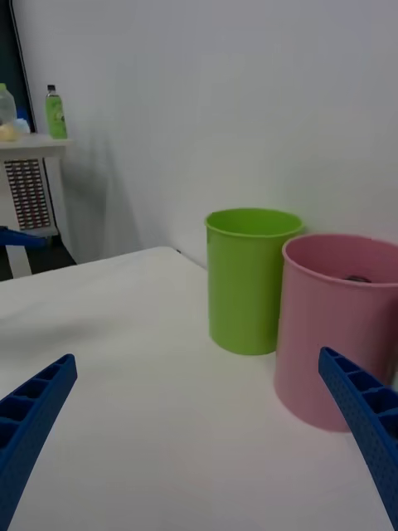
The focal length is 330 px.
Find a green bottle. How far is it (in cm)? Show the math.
Location: (55, 112)
Edge pixels: (46, 113), (63, 110)
Apparent size = √((63 - 46)² + (113 - 110)²) = 17 px
Actual size ≈ 6.8 cm
Depth = focal length · actual size / apparent size = 330 · 6.8 / 17 = 132.0 cm
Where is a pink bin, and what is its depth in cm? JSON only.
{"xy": [336, 332], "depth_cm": 36.7}
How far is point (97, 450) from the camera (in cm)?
40.5
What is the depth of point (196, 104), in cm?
78.0
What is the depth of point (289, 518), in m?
0.333
